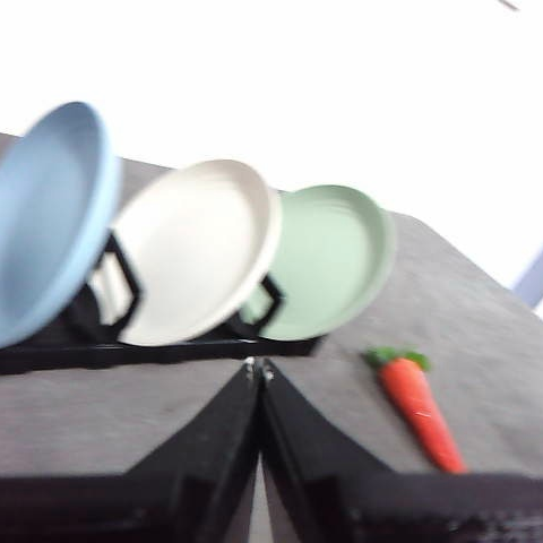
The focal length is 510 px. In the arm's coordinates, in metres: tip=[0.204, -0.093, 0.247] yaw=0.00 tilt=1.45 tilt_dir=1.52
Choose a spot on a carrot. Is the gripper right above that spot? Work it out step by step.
Carrot: pixel (420, 406)
Where the gripper would land: below the image
Offset right in the image ≈ 0.264 m
Offset up in the image ≈ 0.299 m
Image right, in the arm's axes = (cos(yaw), sin(yaw)) = (cos(0.00), sin(0.00)) = (1.000, 0.000)
Image up, in the arm's axes = (-sin(yaw), cos(yaw)) = (0.000, 1.000)
Move = offset right * image right + offset up * image up = 0.264 * (1.000, 0.000) + 0.299 * (0.000, 1.000) = (0.264, 0.299) m
Goal = tip + move = (0.204, -0.093) + (0.264, 0.299) = (0.468, 0.206) m
Length of the move = sqrt(0.264^2 + 0.299^2) = 0.399 m
Lined up (within 0.02 m)? 0.399 >= 0.02, so no
